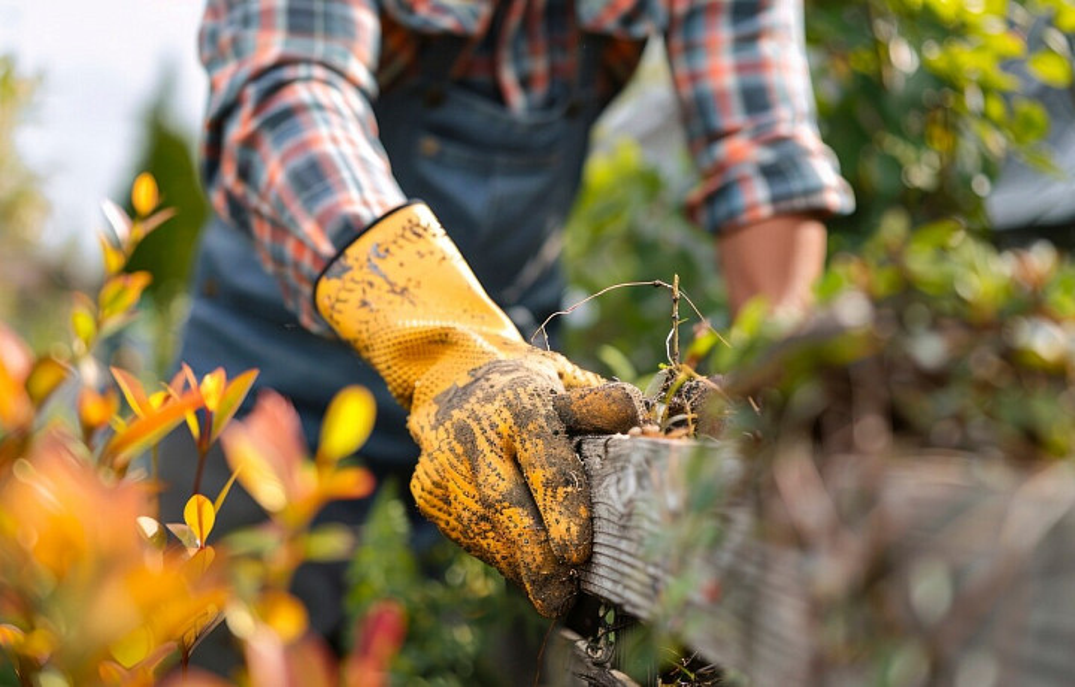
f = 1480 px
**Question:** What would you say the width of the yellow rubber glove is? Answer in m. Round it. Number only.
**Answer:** 0.11

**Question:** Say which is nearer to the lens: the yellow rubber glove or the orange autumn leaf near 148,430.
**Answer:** orange autumn leaf

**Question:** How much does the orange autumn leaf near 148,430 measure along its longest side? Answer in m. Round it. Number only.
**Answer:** 0.05

